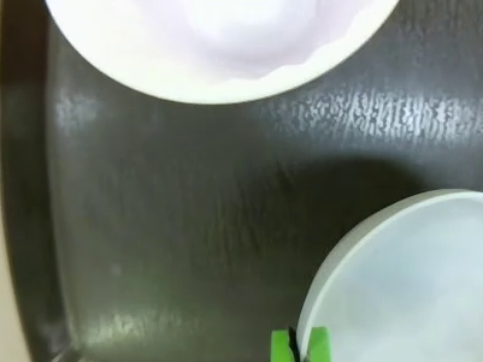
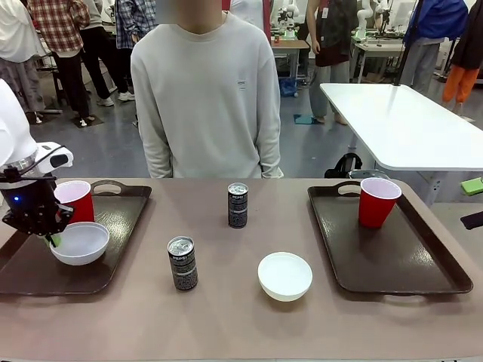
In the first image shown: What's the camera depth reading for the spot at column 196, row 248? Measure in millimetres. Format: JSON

{"result_mm": 230}

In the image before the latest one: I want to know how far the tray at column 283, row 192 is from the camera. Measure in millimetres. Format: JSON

{"result_mm": 217}

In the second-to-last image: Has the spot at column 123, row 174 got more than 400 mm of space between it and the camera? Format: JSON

{"result": false}

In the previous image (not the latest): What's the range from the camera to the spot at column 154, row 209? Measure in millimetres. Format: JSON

{"result_mm": 227}

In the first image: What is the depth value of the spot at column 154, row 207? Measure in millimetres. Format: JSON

{"result_mm": 226}

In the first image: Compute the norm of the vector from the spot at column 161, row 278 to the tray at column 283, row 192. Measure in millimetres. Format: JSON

{"result_mm": 84}

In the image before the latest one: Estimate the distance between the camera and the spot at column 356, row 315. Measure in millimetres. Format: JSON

{"result_mm": 157}

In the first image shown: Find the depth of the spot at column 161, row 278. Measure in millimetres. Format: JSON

{"result_mm": 237}

